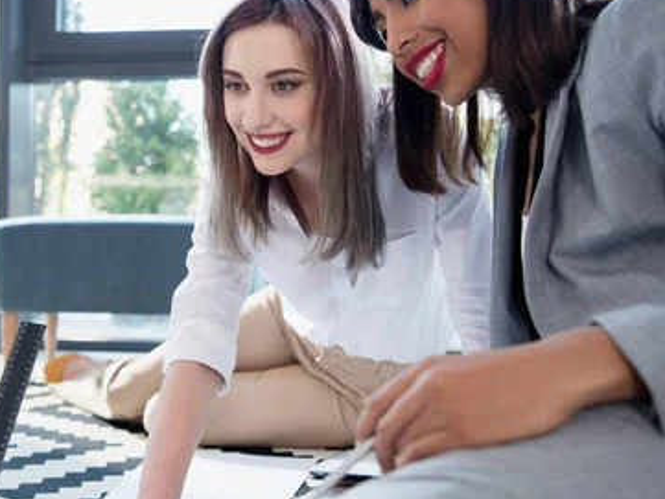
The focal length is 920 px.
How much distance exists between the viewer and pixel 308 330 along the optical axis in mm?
1889

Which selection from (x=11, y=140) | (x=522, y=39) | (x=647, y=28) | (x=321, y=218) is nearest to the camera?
(x=647, y=28)

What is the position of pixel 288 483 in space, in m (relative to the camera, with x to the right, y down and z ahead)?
(-0.08, 0.40, 1.57)

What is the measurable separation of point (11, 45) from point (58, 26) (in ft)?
0.64

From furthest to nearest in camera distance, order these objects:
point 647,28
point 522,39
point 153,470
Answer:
point 153,470
point 522,39
point 647,28

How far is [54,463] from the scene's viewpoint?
68.4 inches

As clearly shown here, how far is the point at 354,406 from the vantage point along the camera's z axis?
1925 mm

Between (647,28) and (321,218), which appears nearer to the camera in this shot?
(647,28)

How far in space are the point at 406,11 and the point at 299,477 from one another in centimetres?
86

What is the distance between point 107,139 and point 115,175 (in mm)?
148

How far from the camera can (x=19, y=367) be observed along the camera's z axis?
899 mm

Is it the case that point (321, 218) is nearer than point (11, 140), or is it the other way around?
point (321, 218)

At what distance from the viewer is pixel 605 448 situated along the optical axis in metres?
0.66

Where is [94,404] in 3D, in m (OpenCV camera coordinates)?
(-0.59, 0.38, 2.23)

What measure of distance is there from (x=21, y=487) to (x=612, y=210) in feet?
3.75

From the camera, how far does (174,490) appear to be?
1.17 metres

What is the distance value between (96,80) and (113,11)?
27 centimetres

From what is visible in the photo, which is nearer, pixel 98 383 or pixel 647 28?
pixel 647 28

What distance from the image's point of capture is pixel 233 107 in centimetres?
153

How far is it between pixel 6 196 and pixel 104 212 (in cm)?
37

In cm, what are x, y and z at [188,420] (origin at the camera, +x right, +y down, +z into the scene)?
(-20, 24, 126)

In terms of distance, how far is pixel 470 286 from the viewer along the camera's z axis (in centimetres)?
161

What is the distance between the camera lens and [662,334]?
0.69m
